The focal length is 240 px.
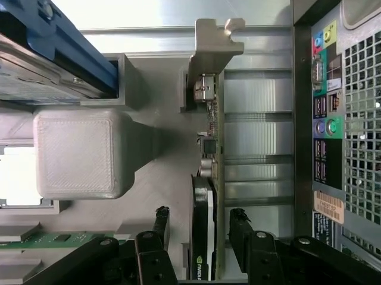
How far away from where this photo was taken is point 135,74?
0.651 feet

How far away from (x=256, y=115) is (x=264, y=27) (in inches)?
3.22

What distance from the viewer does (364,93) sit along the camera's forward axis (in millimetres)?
142

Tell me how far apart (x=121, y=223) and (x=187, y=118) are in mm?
113

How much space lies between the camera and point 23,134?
0.677ft

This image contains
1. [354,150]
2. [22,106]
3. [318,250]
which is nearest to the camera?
[318,250]

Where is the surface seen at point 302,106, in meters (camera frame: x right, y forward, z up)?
(0.096, 0.200, 0.034)

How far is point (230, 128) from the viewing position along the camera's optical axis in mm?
218

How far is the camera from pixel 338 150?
168 mm

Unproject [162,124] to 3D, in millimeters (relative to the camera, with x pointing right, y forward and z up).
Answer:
(-24, 210, 19)

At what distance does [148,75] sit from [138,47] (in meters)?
0.029

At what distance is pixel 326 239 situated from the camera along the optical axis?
204 mm

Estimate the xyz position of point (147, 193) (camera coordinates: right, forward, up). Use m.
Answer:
(-0.039, 0.213, -0.044)

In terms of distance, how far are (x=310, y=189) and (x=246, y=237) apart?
0.400ft

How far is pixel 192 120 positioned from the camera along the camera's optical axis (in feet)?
0.691

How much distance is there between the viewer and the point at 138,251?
0.091 meters

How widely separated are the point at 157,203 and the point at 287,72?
0.559 ft

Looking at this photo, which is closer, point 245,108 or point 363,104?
point 363,104

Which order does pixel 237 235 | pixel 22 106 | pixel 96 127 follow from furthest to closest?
pixel 22 106 > pixel 237 235 > pixel 96 127

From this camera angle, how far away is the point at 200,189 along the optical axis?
141 millimetres

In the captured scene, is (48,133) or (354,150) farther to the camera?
(354,150)

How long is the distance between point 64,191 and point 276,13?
22.9 cm

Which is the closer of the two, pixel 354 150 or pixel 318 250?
pixel 318 250
